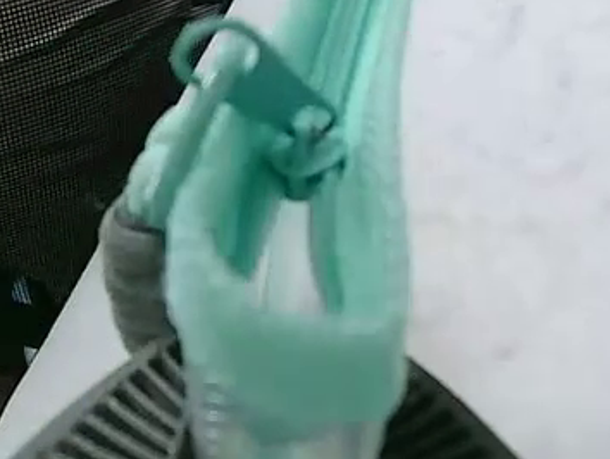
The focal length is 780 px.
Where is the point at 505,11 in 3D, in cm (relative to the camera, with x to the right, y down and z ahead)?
(6.9, -7.5, 26.4)

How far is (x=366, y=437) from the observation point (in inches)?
4.01

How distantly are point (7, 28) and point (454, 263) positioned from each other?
0.474 m

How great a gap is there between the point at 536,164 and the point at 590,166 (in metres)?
0.017

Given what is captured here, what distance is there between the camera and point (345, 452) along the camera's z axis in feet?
0.331

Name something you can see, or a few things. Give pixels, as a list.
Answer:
- pouch (343,104)

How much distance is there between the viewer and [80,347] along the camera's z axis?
1.438 feet

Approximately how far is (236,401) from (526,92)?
0.574 feet

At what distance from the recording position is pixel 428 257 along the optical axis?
246mm

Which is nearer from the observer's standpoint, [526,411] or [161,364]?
[161,364]

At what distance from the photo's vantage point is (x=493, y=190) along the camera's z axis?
234mm

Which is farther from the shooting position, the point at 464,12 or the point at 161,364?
the point at 464,12

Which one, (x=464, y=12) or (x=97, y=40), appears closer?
(x=464, y=12)

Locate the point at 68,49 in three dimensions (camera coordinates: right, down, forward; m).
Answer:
(-0.192, -0.146, 0.623)

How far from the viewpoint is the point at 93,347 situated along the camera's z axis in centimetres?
42.5

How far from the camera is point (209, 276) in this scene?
0.315 ft

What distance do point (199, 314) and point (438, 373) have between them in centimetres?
14.6

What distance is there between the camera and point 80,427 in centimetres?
10.2
